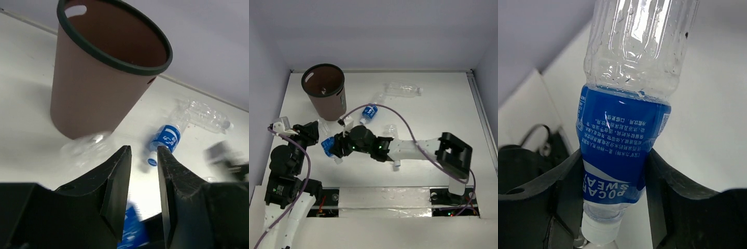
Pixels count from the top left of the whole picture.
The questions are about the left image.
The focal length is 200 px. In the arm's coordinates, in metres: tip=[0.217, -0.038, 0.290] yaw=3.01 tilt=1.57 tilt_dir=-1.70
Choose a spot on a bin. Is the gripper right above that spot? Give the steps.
Bin: at (87, 88)
Where the gripper would land: (71, 230)
Error right in the image: about -0.046 m (measured in the arm's xy plane; from this camera angle, the point appears right of the landing spot)
Error up in the image: about 0.167 m
Image right, in the arm's axes = (cos(yaw), sin(yaw)) = (cos(3.01), sin(3.01)) = (-0.991, 0.131)
Image up, in the arm's axes = (-sin(yaw), cos(yaw)) = (-0.131, -0.991)
Move = error right * image right + error up * image up = -0.046 * (-0.991, 0.131) + 0.167 * (-0.131, -0.991) = (0.024, -0.172) m
Target = tip + move = (0.217, -0.038) + (0.024, -0.172) = (0.241, -0.210) m
Length of the move = sqrt(0.024^2 + (-0.172)^2) = 0.174 m
Lined up (within 0.02 m)? 0.174 >= 0.02, so no
